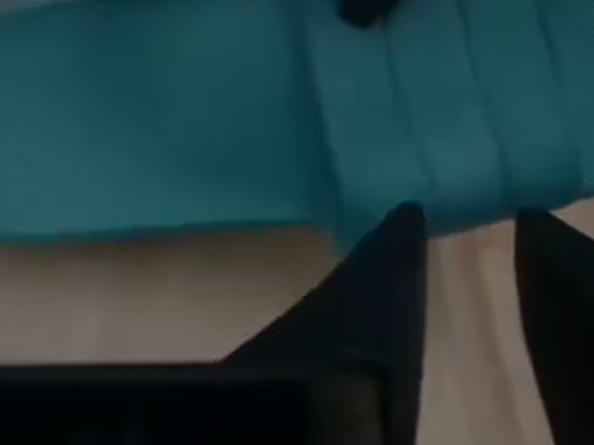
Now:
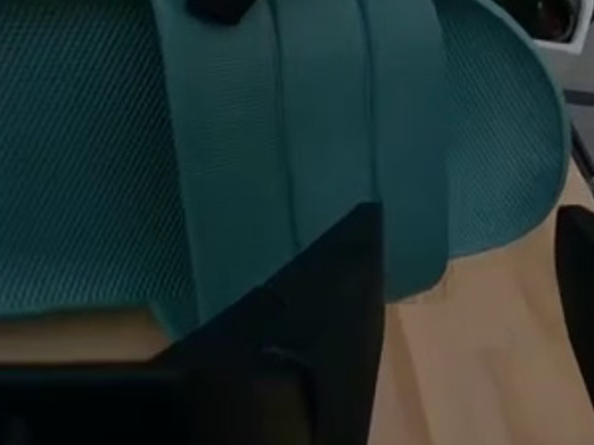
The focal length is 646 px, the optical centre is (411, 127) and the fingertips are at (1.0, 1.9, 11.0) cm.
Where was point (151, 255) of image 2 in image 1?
[313, 187]
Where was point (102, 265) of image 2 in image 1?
[277, 190]
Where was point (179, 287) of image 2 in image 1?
[332, 211]
